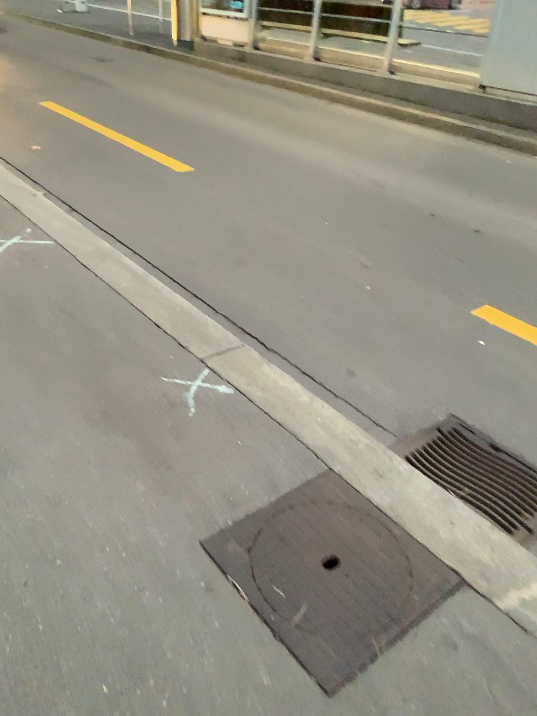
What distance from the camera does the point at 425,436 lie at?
2.31 metres

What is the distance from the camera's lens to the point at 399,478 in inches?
77.5

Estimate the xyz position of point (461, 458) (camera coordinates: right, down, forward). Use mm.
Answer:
(725, 405, 2215)

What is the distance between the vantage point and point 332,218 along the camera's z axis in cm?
424

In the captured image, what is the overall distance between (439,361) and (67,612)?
1914mm

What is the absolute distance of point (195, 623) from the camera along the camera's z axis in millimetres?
1448

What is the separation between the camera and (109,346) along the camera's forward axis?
8.11 ft

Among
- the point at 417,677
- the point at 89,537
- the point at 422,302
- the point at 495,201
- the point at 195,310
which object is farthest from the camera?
the point at 495,201

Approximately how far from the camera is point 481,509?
2.02 metres

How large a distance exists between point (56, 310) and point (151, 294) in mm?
466

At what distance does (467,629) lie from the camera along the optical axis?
1.50 metres

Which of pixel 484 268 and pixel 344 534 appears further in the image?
pixel 484 268

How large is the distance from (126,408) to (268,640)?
99 cm

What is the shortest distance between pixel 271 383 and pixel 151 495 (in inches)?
29.9

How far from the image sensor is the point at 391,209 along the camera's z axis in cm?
447

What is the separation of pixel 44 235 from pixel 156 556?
249cm

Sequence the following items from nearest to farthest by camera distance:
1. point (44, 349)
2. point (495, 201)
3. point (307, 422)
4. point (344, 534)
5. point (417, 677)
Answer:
point (417, 677), point (344, 534), point (307, 422), point (44, 349), point (495, 201)

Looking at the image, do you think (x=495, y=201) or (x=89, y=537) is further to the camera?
(x=495, y=201)

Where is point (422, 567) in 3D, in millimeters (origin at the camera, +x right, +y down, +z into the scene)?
(433, 608, 1656)

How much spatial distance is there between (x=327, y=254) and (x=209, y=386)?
1669 millimetres

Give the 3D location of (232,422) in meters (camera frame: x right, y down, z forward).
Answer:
(-0.13, 0.26, 2.14)

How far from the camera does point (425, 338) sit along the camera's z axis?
2.89 meters

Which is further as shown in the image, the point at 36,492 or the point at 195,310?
the point at 195,310
